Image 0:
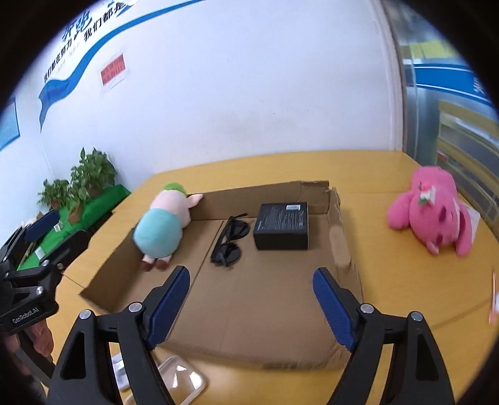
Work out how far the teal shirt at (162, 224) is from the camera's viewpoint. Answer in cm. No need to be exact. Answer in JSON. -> {"result_cm": 37}
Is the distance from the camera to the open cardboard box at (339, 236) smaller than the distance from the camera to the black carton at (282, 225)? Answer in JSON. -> {"result": true}
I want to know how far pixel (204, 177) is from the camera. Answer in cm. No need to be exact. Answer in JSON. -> {"result_cm": 79}
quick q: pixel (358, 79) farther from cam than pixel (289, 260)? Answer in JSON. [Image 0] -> {"result": true}
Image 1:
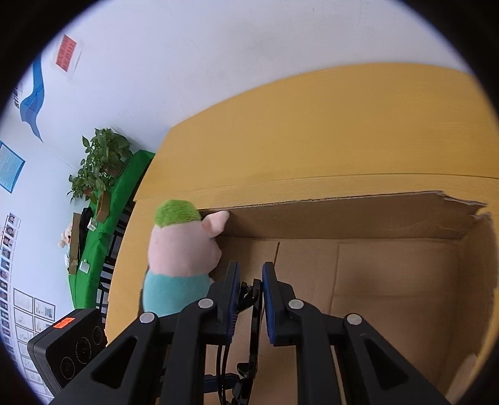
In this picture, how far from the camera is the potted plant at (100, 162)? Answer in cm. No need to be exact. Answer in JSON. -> {"result_cm": 78}
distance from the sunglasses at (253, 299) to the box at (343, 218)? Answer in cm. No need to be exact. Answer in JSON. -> {"result_cm": 12}
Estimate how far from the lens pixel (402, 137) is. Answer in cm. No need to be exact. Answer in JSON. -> {"result_cm": 22}
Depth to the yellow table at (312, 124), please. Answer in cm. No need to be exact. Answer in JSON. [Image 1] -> {"result_cm": 33}
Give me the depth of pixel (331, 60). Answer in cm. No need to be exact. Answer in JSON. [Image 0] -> {"result_cm": 55}
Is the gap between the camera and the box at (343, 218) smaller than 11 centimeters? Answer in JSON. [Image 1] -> {"result": false}
